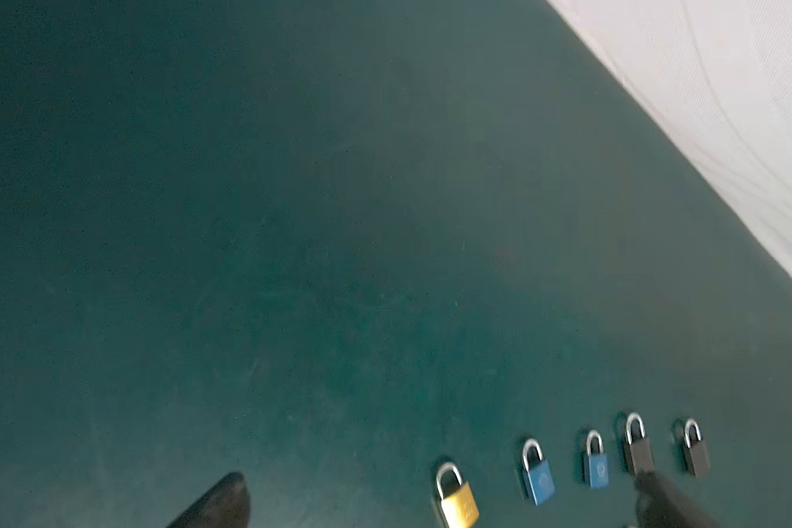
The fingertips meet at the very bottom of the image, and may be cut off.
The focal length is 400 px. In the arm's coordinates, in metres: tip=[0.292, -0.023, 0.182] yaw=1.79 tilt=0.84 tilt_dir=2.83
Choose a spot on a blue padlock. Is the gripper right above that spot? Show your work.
Blue padlock: pixel (594, 458)
Where the gripper would land: (294, 424)
Error right in the image ≈ 0.253 m
Error up in the image ≈ -0.040 m
Image right, in the arm's axes = (cos(yaw), sin(yaw)) = (cos(1.79), sin(1.79)) = (-0.217, 0.976)
Image up, in the arm's axes = (-sin(yaw), cos(yaw)) = (-0.976, -0.217)
Move = error right · image right + error up · image up = 0.253 · (-0.217, 0.976) + (-0.040) · (-0.976, -0.217) = (-0.016, 0.256) m
Goal = tip + move = (0.292, -0.023) + (-0.016, 0.256) = (0.276, 0.233) m
Distance to move = √((-0.016)² + 0.256²) = 0.256 m
Lined up (within 0.02 m)? 0.256 ≥ 0.02, so no
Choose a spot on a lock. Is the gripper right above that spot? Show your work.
Lock: pixel (696, 456)
Where the gripper would land: (294, 424)
Error right in the image ≈ 0.409 m
Error up in the image ≈ -0.052 m
Image right, in the arm's axes = (cos(yaw), sin(yaw)) = (cos(1.79), sin(1.79)) = (-0.217, 0.976)
Image up, in the arm's axes = (-sin(yaw), cos(yaw)) = (-0.976, -0.217)
Move = error right · image right + error up · image up = 0.409 · (-0.217, 0.976) + (-0.052) · (-0.976, -0.217) = (-0.038, 0.410) m
Goal = tip + move = (0.292, -0.023) + (-0.038, 0.410) = (0.254, 0.387) m
Distance to move = √((-0.038)² + 0.410²) = 0.412 m
Lined up (within 0.02 m)? 0.412 ≥ 0.02, so no
